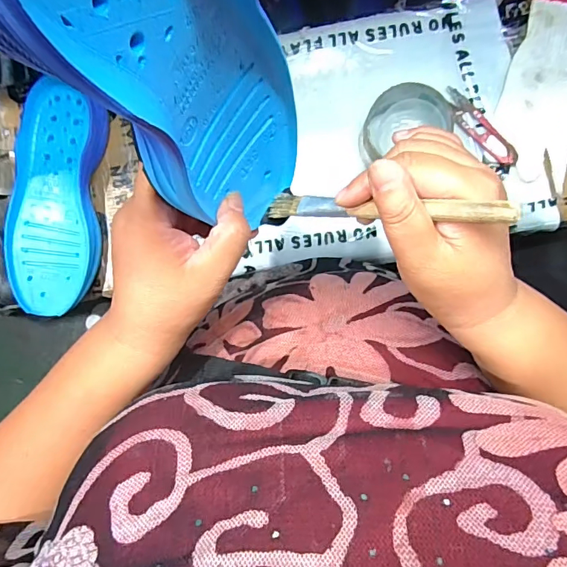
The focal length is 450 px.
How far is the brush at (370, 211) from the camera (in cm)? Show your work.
Edge pixels: (270, 205), (518, 211)
Physical span across the line of sight ≈ 14.1 cm
Span in pixels = √((518 − 270)² + (211 − 205)²) = 248 px
Distance = focal length × physical span / span in pixels = 450 × 14.1 / 248 = 25.6 cm
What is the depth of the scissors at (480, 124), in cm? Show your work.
Edge pixels: (446, 90), (517, 161)
Physical span across the line of sight ≈ 10.4 cm
Span in pixels = √((517 − 446)² + (161 − 90)²) = 100 px
Distance = focal length × physical span / span in pixels = 450 × 10.4 / 100 = 46.8 cm
